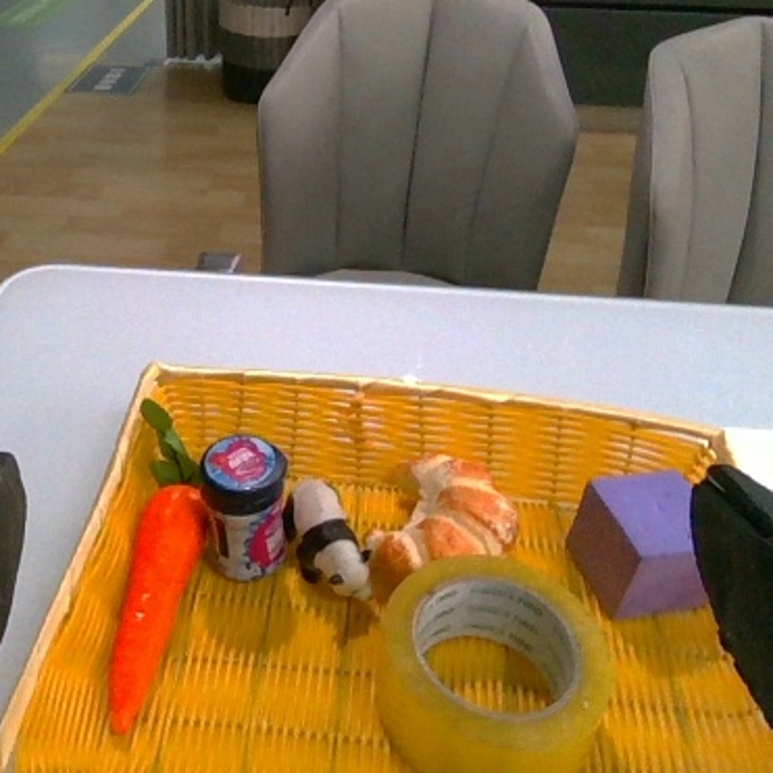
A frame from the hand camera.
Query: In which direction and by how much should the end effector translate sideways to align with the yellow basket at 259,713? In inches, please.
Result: left: 0.6 in
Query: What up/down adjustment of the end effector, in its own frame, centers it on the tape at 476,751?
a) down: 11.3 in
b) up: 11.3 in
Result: a
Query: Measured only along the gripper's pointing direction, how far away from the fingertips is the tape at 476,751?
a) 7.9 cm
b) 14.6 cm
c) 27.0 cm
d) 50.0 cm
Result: b
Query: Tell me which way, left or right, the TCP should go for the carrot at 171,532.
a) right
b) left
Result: b
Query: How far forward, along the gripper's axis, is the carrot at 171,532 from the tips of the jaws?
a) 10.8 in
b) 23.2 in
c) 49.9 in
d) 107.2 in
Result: a
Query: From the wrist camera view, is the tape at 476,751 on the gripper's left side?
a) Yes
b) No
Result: b
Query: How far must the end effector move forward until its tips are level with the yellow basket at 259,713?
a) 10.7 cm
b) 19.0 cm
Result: b
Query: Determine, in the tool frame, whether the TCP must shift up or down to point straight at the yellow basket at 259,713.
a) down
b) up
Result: a
